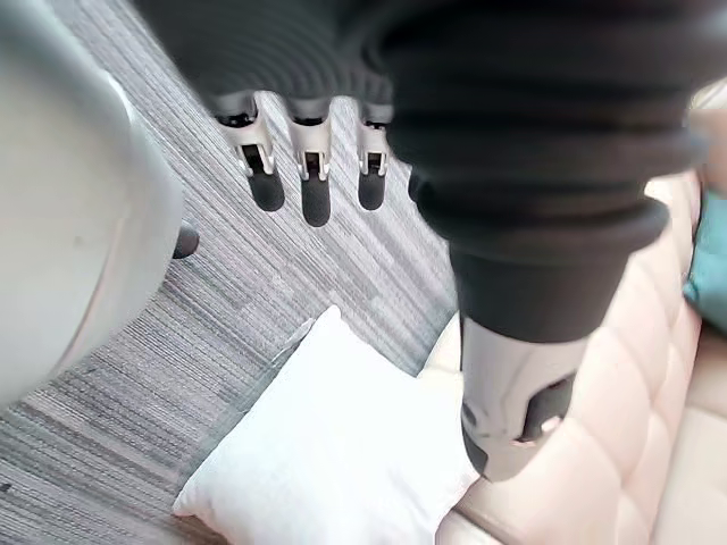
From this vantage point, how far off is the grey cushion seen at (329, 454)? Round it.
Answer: 47 centimeters
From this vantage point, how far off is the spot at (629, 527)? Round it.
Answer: 58 centimeters
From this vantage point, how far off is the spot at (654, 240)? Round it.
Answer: 6 centimeters
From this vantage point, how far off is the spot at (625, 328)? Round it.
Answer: 61 centimeters
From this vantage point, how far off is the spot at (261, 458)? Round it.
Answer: 50 centimeters
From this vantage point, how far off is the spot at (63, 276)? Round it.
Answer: 18 centimeters
